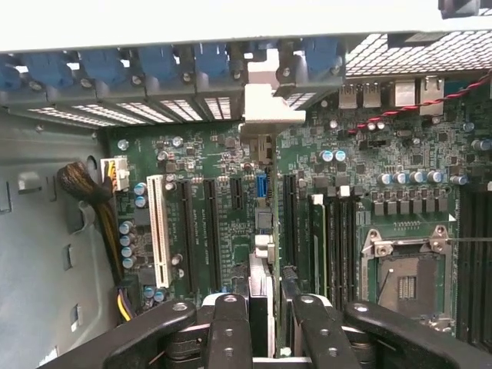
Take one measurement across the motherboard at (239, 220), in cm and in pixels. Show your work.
Actual span ~ 27.1 cm
Opposite edges: (120, 226), (459, 209)
Span in the image = sqrt((459 - 120)**2 + (226 - 209)**2) = 339 px
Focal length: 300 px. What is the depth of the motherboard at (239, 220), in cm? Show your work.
Distance = focal length * actual span / span in the image = 300 * 27.1 / 339 = 24.0 cm
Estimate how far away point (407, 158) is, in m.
0.239
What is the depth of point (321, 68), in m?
0.120
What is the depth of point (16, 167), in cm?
14.2
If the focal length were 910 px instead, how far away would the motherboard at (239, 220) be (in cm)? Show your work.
Distance = focal length * actual span / span in the image = 910 * 27.1 / 339 = 72.7 cm
